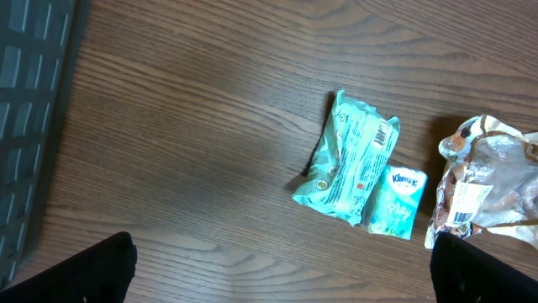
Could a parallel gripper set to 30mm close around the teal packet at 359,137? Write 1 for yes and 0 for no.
0
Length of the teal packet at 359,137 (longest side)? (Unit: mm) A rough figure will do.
~120mm
